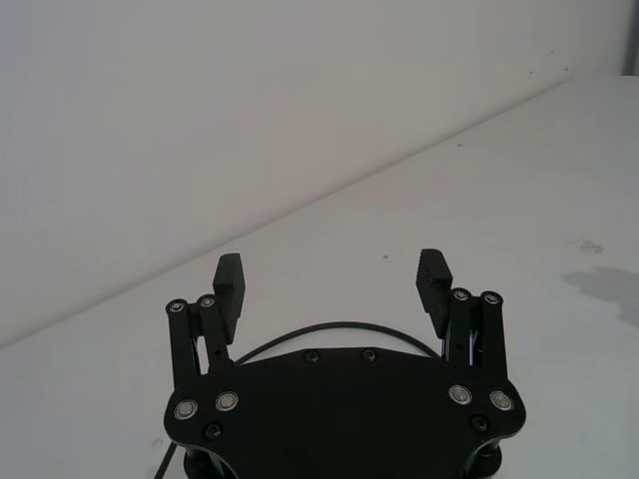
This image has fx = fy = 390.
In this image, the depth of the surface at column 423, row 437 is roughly 10 centimeters.
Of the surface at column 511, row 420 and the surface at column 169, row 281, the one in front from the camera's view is the surface at column 511, row 420.
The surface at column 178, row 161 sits 44 centimeters from the camera.
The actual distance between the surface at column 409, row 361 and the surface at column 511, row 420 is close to 3 centimeters.
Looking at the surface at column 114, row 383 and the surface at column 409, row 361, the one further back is the surface at column 114, row 383.
